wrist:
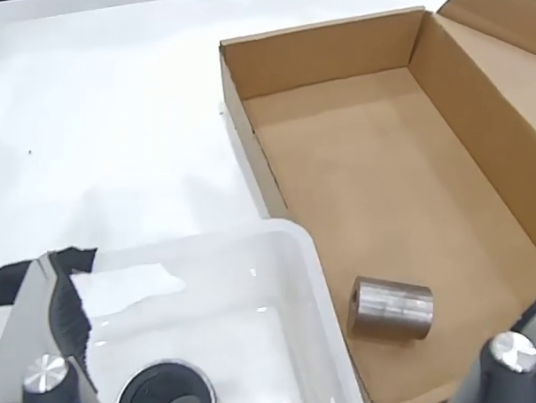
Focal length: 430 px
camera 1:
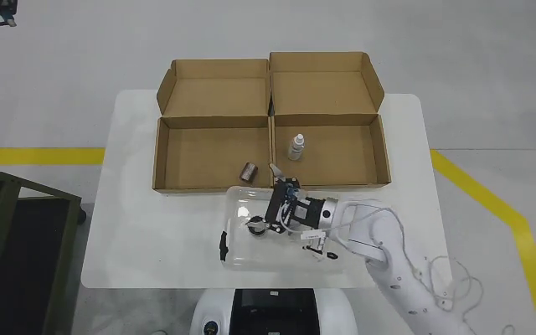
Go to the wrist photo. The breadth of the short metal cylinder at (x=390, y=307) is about 4.0 cm.
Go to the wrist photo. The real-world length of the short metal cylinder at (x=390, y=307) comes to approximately 5.6 cm.
